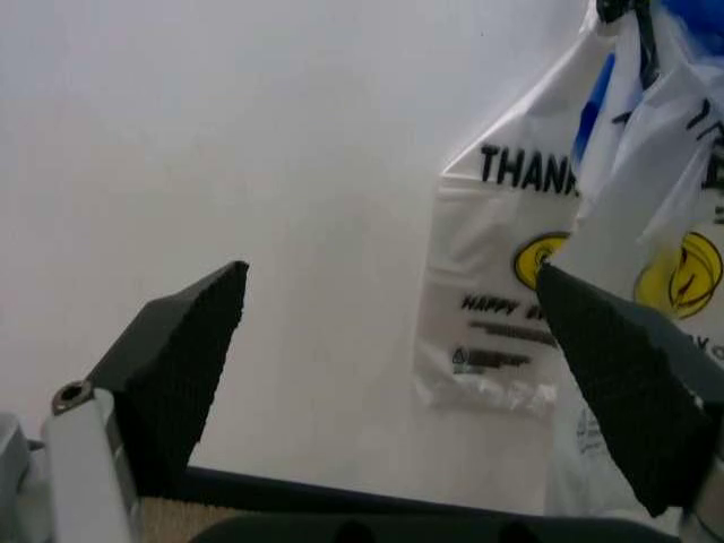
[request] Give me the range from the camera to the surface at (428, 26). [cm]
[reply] about 40.8 cm
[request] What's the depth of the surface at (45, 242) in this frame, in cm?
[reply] about 48.4 cm
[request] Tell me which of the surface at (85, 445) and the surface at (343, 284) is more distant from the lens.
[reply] the surface at (343, 284)
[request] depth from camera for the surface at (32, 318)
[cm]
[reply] about 51.3 cm
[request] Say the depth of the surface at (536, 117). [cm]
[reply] about 41.5 cm
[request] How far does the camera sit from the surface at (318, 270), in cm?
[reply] about 48.2 cm
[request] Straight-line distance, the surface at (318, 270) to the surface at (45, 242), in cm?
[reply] about 36.5 cm
